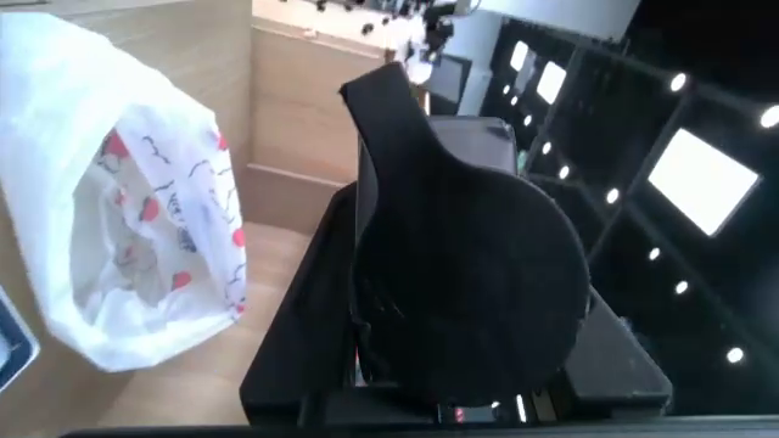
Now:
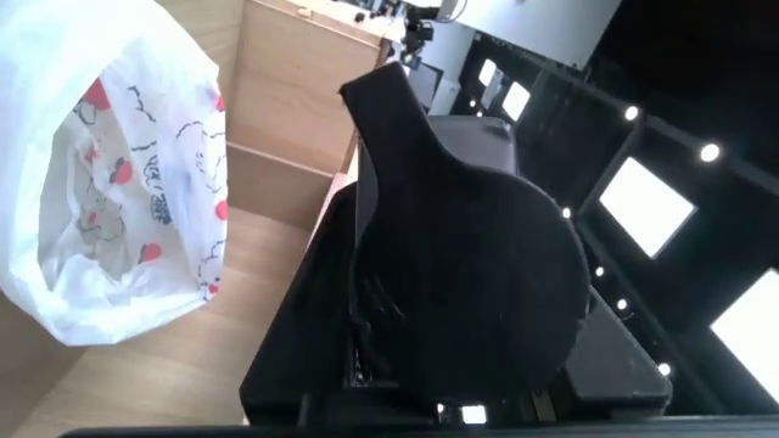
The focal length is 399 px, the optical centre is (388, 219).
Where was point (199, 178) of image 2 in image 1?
[214, 210]
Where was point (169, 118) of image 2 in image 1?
[181, 160]
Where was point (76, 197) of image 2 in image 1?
[110, 237]
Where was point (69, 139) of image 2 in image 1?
[98, 188]
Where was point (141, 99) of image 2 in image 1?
[155, 145]
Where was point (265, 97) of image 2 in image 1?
[283, 118]
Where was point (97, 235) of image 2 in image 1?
[134, 267]
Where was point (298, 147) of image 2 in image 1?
[318, 162]
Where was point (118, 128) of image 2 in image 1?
[140, 172]
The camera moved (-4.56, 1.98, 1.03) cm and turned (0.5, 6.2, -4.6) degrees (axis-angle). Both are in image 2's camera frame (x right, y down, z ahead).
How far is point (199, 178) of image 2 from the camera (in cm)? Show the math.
Match in image 1: (214, 210)
Lens distortion: small
Corrected for the turn = (214, 210) rotated by (-0.5, -6.2, 4.6) degrees = (161, 197)
Shift in x = 161 - 199 = -38 px
Pixels from centre = 161 - 388 = -227 px
Depth = (focal length * move right - pixels from centre * move ahead) / shift = (399 * (-4.56) - (-227) * 1.03) / (-38) = (-1819.44 - (-233.81)) / (-38) = -1585.63 / (-38) = 41.7 cm
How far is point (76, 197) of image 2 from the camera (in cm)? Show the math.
Match in image 1: (110, 237)
Lens distortion: small
Corrected for the turn = (110, 237) rotated by (-0.5, -6.2, 4.6) degrees = (40, 216)
Shift in x = 40 - 76 = -36 px
Pixels from centre = 40 - 388 = -348 px
Depth = (focal length * move right - pixels from centre * move ahead) / shift = (399 * (-4.56) - (-348) * 1.03) / (-36) = (-1819.44 - (-358.44)) / (-36) = -1461 / (-36) = 40.6 cm
